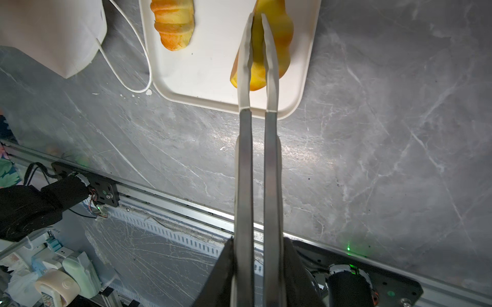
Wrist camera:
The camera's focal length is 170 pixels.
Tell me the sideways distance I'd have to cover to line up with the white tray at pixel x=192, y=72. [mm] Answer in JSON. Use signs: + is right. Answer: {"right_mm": -89}
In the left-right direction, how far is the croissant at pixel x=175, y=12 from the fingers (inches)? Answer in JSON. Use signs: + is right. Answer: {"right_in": -4}
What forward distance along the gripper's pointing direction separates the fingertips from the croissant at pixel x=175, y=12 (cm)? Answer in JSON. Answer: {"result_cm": 18}
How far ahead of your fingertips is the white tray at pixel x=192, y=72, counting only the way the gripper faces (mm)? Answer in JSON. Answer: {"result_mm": 203}
